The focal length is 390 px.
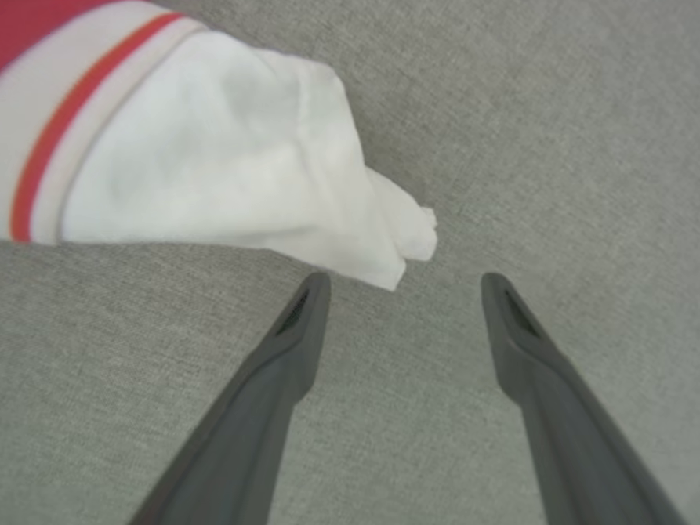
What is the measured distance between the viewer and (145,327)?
14.1 centimetres

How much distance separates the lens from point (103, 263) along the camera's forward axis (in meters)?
0.135

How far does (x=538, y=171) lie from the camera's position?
14.5cm

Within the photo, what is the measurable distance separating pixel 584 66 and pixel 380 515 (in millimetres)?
211

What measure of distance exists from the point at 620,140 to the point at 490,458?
6.07 inches

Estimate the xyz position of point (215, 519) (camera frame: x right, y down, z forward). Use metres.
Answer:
(-0.019, 0.037, 0.057)

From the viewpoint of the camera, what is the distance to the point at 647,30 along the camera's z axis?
0.462 feet

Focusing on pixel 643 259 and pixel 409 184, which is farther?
pixel 643 259

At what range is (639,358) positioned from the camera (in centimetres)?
17.2

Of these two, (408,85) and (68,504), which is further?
(68,504)

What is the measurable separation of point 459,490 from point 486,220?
0.127 metres

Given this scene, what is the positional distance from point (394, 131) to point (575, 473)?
0.115 metres

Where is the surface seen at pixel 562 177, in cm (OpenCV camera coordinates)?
(8.7, -3.5, 14.7)

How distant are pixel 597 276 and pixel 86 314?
20.1cm

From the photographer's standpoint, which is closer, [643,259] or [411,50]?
[411,50]

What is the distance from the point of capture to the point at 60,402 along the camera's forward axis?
145 millimetres

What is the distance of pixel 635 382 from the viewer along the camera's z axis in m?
0.175

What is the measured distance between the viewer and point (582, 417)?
0.062 m

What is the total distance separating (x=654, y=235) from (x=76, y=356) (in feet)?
0.785

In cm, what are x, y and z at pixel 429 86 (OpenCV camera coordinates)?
(2.8, -6.3, 13.4)

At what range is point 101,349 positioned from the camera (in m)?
0.141
